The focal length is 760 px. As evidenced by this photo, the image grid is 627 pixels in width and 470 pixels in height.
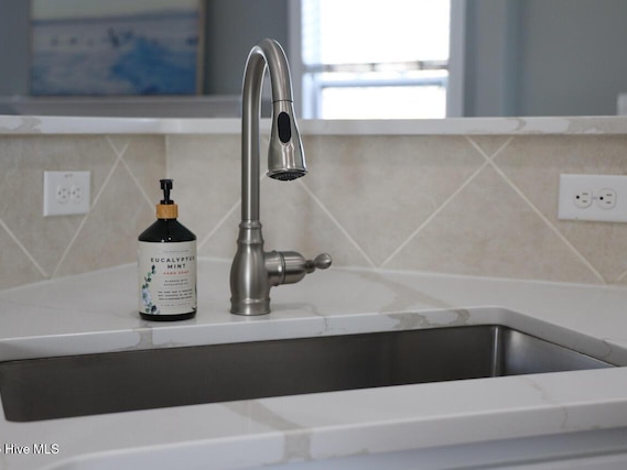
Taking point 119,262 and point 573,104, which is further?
point 573,104

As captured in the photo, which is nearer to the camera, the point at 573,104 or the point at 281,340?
the point at 281,340

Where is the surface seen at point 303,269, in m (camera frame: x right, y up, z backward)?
(-0.01, -0.05, -1.07)

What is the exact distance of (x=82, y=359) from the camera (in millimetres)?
938

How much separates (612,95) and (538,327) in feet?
7.55

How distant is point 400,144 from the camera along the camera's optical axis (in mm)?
1345

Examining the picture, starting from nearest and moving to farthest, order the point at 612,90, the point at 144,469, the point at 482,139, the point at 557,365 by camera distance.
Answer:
the point at 144,469, the point at 557,365, the point at 482,139, the point at 612,90

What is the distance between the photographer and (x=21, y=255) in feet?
4.00

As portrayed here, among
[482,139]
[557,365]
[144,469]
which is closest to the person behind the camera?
[144,469]

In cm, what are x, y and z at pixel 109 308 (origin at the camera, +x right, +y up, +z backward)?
(-29, -11, -108)

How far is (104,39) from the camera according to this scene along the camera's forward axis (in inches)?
153

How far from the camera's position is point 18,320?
1007mm

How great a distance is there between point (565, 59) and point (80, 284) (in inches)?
98.1

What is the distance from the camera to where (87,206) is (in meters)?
1.33

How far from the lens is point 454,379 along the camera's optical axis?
111cm

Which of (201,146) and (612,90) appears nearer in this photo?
(201,146)

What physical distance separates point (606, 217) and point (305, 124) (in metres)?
0.54

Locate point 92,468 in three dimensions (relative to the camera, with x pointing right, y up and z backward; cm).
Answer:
(-17, -18, -59)

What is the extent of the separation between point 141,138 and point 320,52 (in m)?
2.18

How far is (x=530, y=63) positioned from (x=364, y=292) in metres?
2.30

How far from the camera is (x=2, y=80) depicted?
4.15 m

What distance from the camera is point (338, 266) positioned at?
4.61ft

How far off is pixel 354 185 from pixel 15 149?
1.89 ft
